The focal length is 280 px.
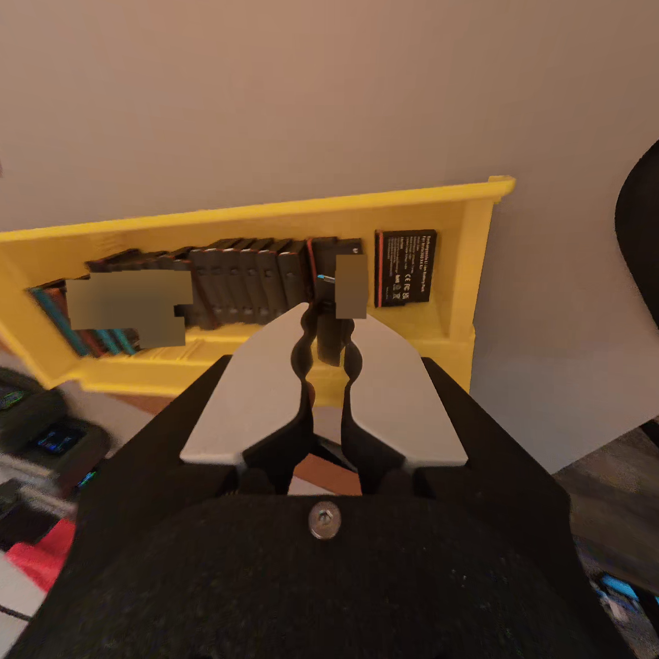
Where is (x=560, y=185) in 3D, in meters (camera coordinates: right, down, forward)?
(0.137, -0.086, 0.164)

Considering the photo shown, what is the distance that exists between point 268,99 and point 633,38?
184 mm

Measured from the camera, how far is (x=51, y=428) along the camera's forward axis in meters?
0.299

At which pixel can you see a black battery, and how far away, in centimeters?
[328, 342], 14.5 centimeters

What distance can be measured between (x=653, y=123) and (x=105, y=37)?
31.2 cm

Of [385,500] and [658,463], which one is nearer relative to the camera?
[385,500]

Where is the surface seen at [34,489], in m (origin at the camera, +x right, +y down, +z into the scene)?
(-0.316, 0.172, 0.296)

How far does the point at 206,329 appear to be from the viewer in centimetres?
21.9

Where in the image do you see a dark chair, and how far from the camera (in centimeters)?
(638,249), 16.5 centimeters

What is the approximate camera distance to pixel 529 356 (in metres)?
0.227

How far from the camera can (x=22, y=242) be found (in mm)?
178

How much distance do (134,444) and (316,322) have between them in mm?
88

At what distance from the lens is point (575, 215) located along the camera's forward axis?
17.0 centimetres

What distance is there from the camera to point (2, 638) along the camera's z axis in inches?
80.11

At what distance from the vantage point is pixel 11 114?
7.96 inches

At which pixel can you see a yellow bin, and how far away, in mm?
[474,285], 155 mm

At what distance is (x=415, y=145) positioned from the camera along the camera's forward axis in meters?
0.167

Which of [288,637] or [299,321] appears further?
[299,321]

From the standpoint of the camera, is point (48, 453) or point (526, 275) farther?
point (48, 453)

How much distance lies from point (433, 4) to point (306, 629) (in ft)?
0.754
